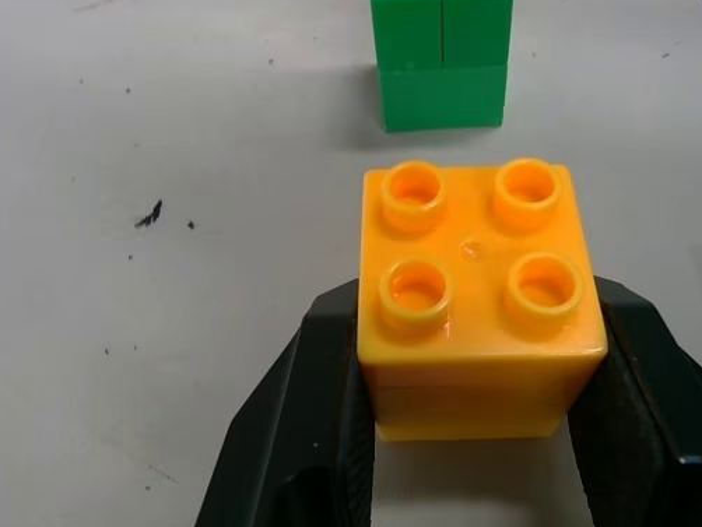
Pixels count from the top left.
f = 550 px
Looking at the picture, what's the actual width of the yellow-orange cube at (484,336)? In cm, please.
About 3 centimeters.
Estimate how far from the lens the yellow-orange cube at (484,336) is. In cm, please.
About 7 centimeters.
